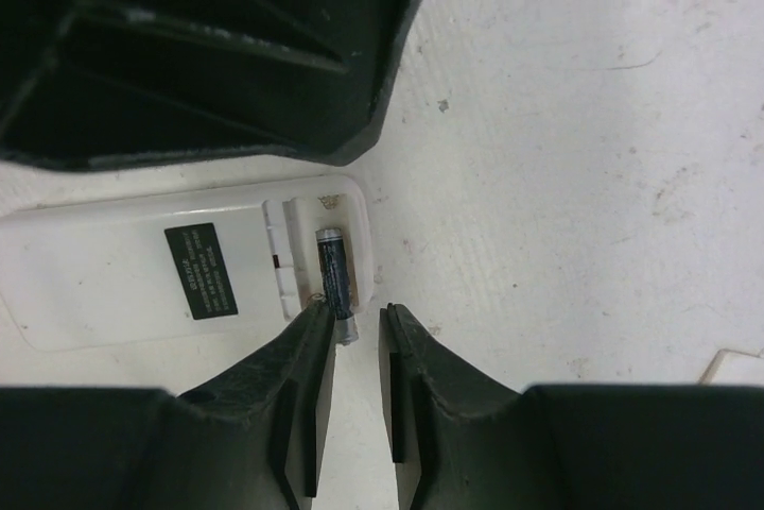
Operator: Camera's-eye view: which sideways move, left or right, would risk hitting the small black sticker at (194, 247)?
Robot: left
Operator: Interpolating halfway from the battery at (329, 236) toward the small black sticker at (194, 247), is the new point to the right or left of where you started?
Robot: left
